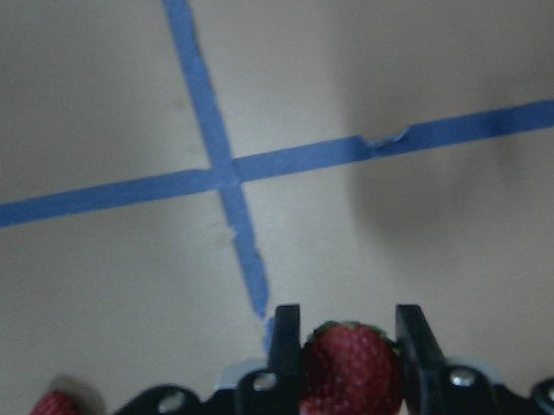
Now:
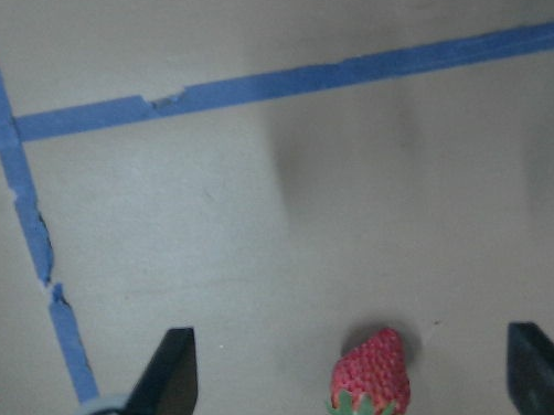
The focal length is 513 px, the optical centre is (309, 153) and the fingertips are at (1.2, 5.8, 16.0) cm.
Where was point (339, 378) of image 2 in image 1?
out of view
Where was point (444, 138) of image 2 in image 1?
out of view
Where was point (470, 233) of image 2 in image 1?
out of view
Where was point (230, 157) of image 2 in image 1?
[454, 195]
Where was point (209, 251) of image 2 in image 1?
[427, 288]
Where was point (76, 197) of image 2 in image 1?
[295, 234]
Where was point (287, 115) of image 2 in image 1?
[517, 152]
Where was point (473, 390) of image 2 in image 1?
out of view
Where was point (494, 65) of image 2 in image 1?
out of view
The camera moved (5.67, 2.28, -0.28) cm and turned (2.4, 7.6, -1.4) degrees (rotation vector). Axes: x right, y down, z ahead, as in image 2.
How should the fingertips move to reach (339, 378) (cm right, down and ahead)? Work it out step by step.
Match in image 1: out of view, so can't triangulate
Estimated depth ≈ 19.6 cm
Right of the camera = (x - centre x) * depth / focal length = (339 - 309) * 19.6 / 513 = 1.1 cm
Down from the camera = (y - centre y) * depth / focal length = (378 - 153) * 19.6 / 513 = 8.6 cm
From the fingertips = (right, down, depth) - fingertips = (1.1, 8.6, 19.6) - (1.2, 5.8, 16.0) = (-0.1, 2.8, 3.6) cm
Would closing now pinch that exact spot? no
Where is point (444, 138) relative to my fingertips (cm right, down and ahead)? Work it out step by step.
Match in image 1: out of view, so can't triangulate
Estimated depth ≈ 19.2 cm
Right of the camera = (x - centre x) * depth / focal length = (444 - 309) * 19.2 / 513 = 5.1 cm
Down from the camera = (y - centre y) * depth / focal length = (138 - 153) * 19.2 / 513 = -0.6 cm
From the fingertips = (right, down, depth) - fingertips = (5.1, -0.6, 19.2) - (1.2, 5.8, 16.0) = (3.9, -6.4, 3.2) cm
Would closing now pinch that exact spot? no
